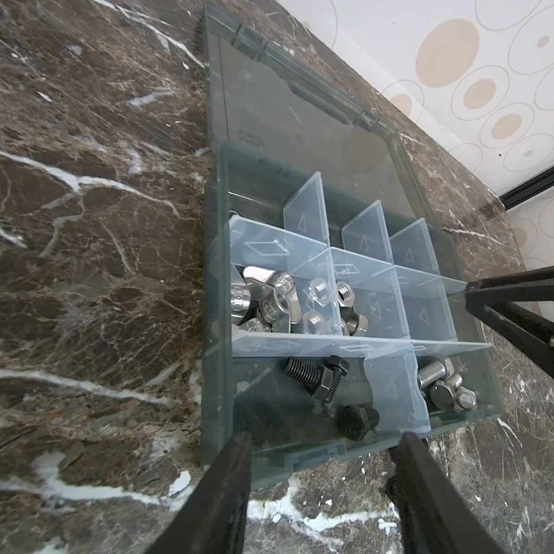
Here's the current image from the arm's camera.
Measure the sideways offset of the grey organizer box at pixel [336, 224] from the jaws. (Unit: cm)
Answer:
1.8 cm to the right
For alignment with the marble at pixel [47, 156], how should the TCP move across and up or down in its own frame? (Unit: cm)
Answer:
16.1 cm to the left, 6.4 cm up
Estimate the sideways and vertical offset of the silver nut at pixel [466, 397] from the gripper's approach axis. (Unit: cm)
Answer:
14.1 cm to the right, 14.4 cm down
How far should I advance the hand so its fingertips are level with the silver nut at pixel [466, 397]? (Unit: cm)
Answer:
15.7 cm
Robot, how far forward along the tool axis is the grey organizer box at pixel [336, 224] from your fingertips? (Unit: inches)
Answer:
9.7 in
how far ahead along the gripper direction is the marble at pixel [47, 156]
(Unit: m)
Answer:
0.135 m
